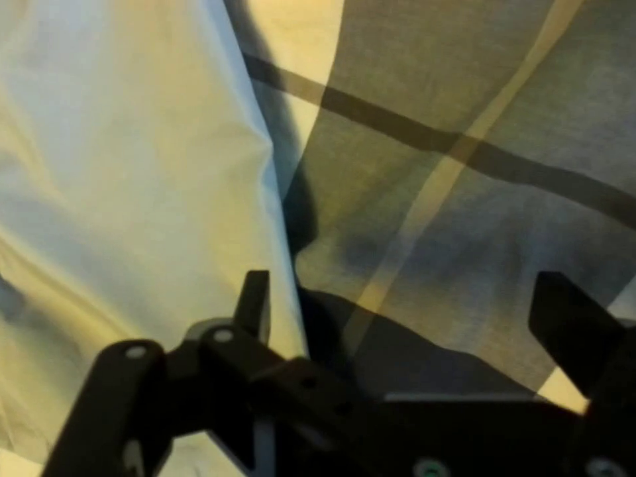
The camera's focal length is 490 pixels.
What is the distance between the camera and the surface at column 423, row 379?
21.8 cm.
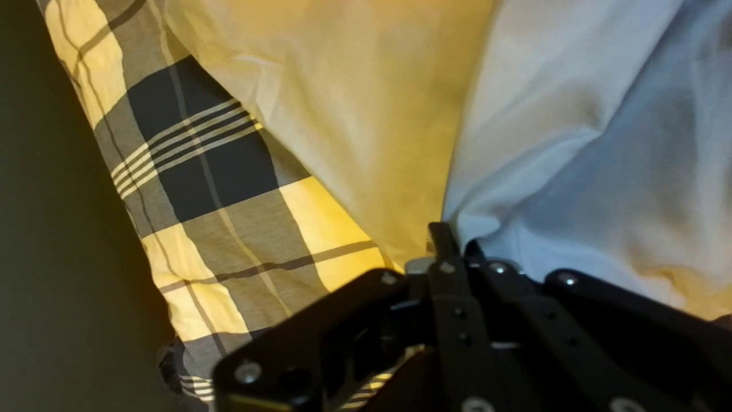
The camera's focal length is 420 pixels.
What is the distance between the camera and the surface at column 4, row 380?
69.7 cm.
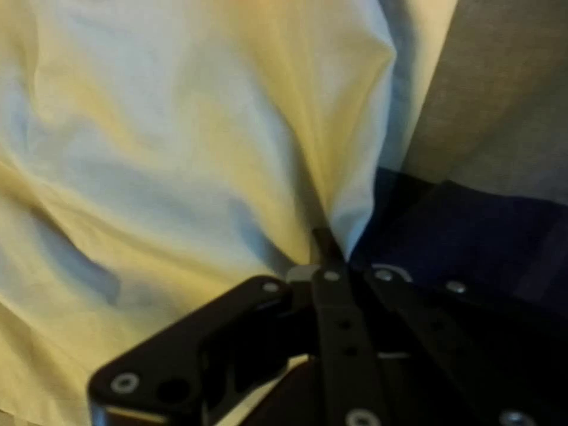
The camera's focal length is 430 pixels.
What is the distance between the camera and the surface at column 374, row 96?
15.0 cm.
